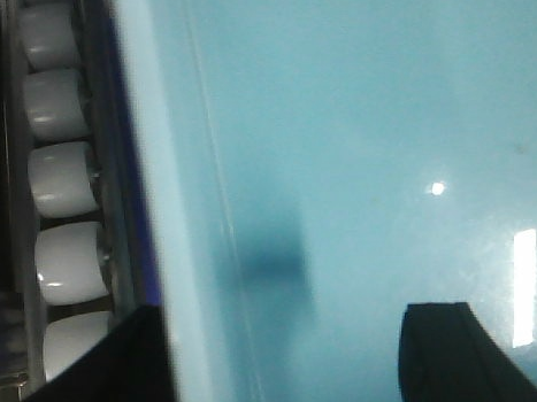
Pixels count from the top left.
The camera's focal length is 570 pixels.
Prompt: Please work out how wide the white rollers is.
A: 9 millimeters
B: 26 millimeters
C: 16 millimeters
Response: B

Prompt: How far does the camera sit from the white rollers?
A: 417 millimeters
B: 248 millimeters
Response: B

